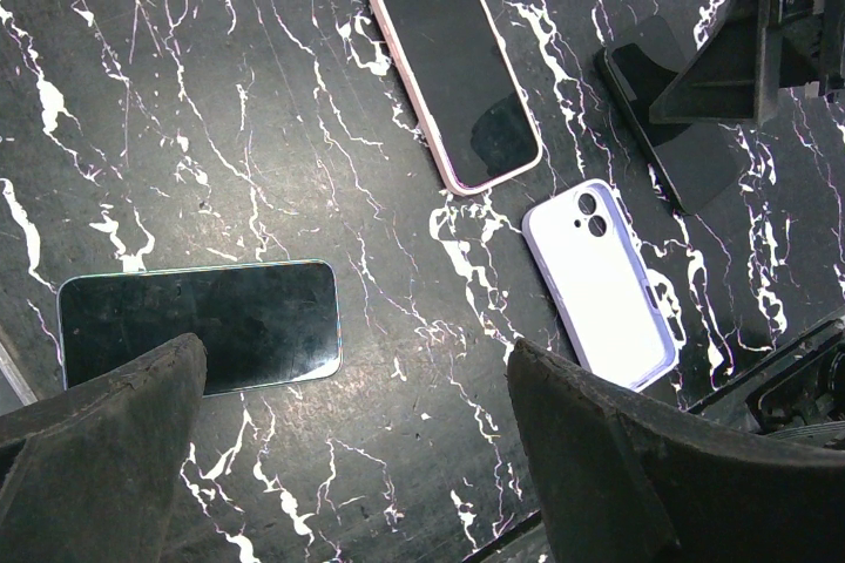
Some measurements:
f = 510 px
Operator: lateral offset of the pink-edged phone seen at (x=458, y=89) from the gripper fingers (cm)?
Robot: right by 6.4 centimetres
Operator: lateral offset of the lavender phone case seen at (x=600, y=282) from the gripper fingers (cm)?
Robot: right by 17.3 centimetres
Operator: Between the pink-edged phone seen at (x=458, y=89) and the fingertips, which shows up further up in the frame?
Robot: the pink-edged phone seen at (x=458, y=89)
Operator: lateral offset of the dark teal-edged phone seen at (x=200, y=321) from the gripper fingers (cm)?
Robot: left by 8.6 centimetres
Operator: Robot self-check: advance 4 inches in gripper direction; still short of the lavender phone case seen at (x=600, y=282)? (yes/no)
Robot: yes
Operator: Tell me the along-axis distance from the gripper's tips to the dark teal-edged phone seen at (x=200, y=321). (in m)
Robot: about 0.080 metres
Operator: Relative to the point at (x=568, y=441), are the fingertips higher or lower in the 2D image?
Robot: higher
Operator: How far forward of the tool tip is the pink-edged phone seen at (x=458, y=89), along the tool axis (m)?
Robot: about 0.224 metres
